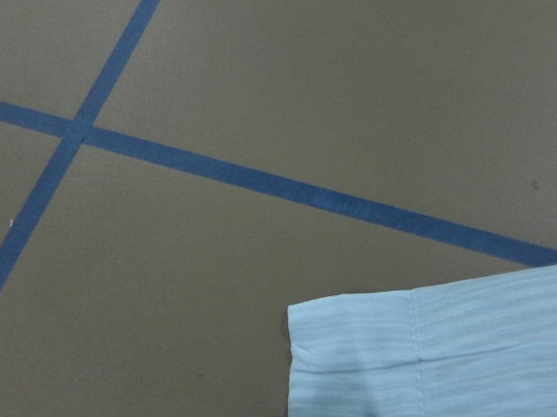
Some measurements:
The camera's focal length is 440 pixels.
Query: the spot at [295, 337] vs the spot at [241, 146], which is further away
Result: The more distant is the spot at [241, 146].
Query: the spot at [308, 376] vs the spot at [182, 209], which is further away
Result: The more distant is the spot at [182, 209].
Query: Along the viewing direction, how far away is the spot at [433, 357]? Use cm.
Result: Somewhere near 16.6 centimeters.
Query: please estimate depth for the spot at [182, 326]
Use cm.
Result: The spot at [182, 326] sits about 17.6 centimeters away.
Query: Let me check the distance from the spot at [433, 357] to the spot at [182, 326]. Use cm.
Result: About 9.8 centimeters, straight-line.
Query: Please tell me the depth of the spot at [552, 373] as seen from the camera. Use cm.
Result: Estimated at 16.1 centimeters.
